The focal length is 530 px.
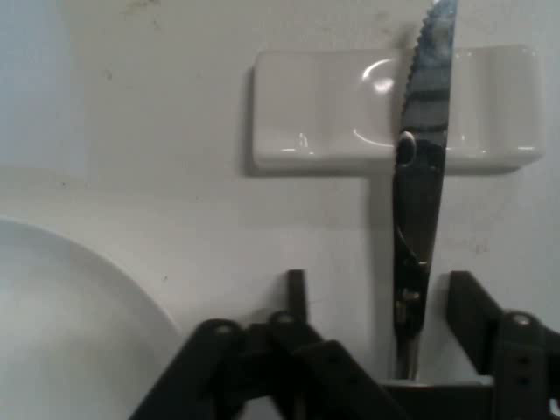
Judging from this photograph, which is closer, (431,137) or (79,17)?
(431,137)

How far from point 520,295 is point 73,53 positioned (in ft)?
0.64

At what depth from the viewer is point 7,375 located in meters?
0.20

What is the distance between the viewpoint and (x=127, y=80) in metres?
0.21

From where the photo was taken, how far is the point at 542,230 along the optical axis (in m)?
0.20

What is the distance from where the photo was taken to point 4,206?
8.17 inches

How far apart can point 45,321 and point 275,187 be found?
9.9cm

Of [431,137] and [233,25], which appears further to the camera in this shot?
[233,25]

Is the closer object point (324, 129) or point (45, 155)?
point (324, 129)

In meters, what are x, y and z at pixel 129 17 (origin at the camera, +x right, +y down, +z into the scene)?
(-0.060, -0.076, 0.210)

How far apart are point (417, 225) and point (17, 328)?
15.3 cm

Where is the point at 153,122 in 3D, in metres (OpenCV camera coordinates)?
(-0.050, -0.034, 0.208)

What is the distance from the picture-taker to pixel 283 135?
18.8 centimetres

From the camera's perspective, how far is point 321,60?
0.19 metres

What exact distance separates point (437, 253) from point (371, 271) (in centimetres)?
2.6

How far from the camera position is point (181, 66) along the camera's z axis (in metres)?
0.21

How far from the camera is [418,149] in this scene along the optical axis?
18.5 centimetres

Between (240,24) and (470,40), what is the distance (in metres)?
0.09

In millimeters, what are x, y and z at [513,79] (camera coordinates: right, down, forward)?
(82, -46, 190)

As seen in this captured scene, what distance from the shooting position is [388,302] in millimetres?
202

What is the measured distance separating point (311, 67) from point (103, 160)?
8.8 cm
